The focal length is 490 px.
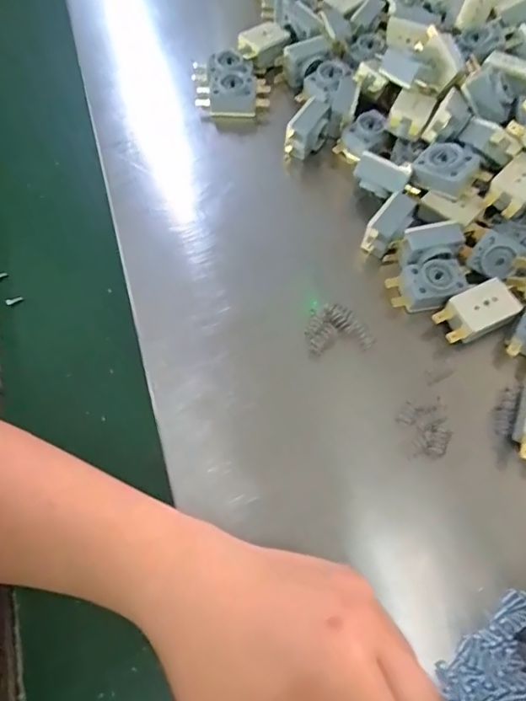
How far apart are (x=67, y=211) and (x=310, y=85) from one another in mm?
338

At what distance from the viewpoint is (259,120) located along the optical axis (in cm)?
40.8

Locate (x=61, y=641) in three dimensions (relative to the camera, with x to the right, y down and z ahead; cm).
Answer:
(-10.9, 15.8, 26.7)

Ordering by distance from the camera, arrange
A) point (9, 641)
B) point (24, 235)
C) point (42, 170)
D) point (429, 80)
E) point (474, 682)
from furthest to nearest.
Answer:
point (24, 235)
point (42, 170)
point (429, 80)
point (9, 641)
point (474, 682)

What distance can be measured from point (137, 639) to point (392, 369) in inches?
8.46

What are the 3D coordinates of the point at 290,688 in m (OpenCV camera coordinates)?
(0.010, 0.122, 0.177)

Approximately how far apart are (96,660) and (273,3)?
52.5 cm

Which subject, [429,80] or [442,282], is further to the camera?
[429,80]

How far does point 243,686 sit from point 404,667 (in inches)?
2.44

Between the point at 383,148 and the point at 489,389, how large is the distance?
0.641 ft

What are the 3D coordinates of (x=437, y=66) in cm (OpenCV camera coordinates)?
(13.0, -21.1, 36.5)

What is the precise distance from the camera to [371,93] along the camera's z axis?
1.254 ft

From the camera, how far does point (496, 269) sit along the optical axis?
1.052ft

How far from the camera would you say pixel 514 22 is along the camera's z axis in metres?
0.390

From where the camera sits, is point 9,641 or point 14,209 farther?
point 14,209

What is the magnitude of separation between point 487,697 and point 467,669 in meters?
0.014

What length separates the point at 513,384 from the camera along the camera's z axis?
313 mm

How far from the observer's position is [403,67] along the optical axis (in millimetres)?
365

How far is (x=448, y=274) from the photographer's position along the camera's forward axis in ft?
1.029

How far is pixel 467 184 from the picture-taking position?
0.328 meters

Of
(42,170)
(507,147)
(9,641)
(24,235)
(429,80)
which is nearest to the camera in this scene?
(9,641)

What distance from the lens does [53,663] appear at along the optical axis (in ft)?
0.864
